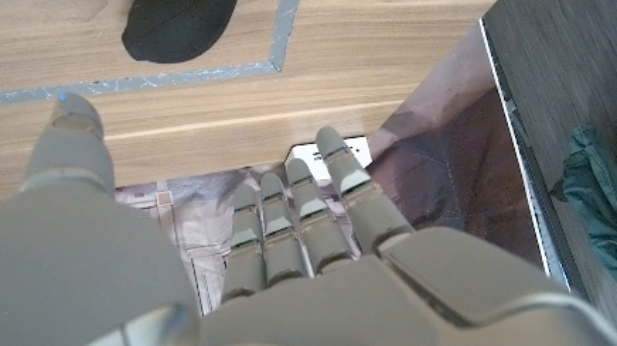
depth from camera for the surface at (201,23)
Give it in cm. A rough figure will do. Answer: I'd estimate 21 cm.
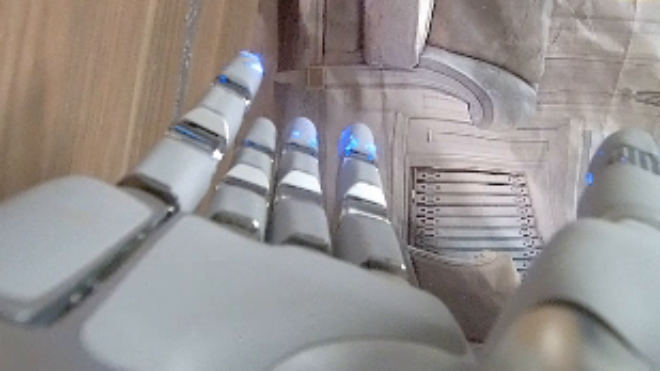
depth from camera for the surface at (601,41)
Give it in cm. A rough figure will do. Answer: I'd estimate 58 cm.
